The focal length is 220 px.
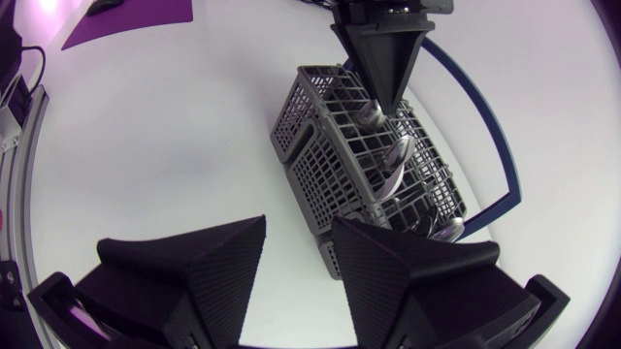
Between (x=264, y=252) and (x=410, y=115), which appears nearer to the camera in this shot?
(x=264, y=252)

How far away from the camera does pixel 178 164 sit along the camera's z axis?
0.231 meters

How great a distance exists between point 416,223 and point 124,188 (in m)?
0.293

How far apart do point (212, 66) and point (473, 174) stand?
678 mm

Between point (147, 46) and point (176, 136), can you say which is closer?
point (176, 136)

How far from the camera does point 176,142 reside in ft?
0.794

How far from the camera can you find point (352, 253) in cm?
9.6

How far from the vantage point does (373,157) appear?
0.180 meters

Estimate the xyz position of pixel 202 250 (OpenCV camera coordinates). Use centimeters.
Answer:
(-3.2, 2.8, 6.3)

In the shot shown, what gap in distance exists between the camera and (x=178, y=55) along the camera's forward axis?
0.312 metres

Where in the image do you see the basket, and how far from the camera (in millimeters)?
(330,184), 207 millimeters

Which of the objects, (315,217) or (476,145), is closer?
(315,217)

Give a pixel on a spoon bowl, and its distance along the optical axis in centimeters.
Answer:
[367, 114], 18.3 centimeters

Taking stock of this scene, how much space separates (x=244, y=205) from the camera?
0.241 m

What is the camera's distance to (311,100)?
194 mm

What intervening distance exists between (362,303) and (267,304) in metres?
0.153

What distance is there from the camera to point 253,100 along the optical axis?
0.323m

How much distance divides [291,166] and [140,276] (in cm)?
21.9

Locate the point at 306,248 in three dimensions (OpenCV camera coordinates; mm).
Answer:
(5, 98, 242)
